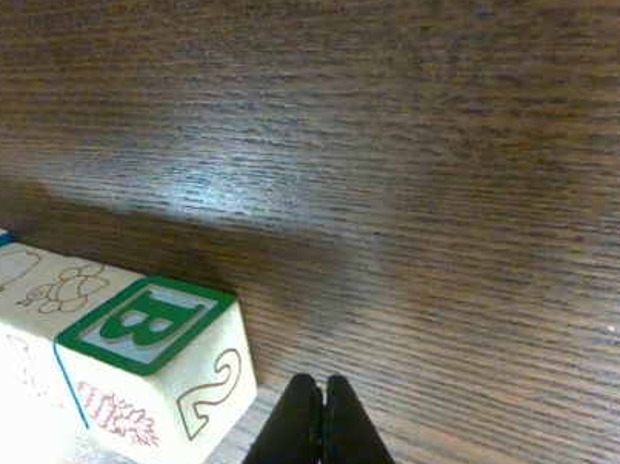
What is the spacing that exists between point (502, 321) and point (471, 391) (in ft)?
0.060

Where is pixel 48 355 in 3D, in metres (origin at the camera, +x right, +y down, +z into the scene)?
(-0.058, 0.028, 0.112)

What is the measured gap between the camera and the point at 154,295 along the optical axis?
0.121 metres

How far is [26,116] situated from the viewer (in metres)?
0.129

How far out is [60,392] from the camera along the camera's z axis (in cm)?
11.7

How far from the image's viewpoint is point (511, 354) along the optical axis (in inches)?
3.49

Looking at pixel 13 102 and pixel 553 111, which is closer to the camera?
pixel 553 111

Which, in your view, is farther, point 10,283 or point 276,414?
point 10,283

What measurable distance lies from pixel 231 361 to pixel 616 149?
8.9cm

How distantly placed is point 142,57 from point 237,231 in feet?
0.134

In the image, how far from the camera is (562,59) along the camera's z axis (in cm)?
6.5

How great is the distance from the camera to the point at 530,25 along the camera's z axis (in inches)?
2.55

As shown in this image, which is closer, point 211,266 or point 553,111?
point 553,111

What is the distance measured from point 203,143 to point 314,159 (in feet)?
0.086

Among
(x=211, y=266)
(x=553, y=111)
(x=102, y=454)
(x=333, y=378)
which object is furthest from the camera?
(x=102, y=454)

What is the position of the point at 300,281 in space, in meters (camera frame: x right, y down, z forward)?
(-0.002, 0.011, 0.107)

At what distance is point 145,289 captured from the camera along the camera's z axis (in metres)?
0.124

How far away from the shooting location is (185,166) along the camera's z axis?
0.356 ft

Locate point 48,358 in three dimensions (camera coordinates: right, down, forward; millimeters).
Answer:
(-58, 28, 113)

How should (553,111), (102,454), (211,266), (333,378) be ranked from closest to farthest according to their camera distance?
(553,111)
(333,378)
(211,266)
(102,454)

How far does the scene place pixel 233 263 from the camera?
0.114 metres

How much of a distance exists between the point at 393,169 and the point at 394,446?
0.221ft

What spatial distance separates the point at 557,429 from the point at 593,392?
0.45 inches
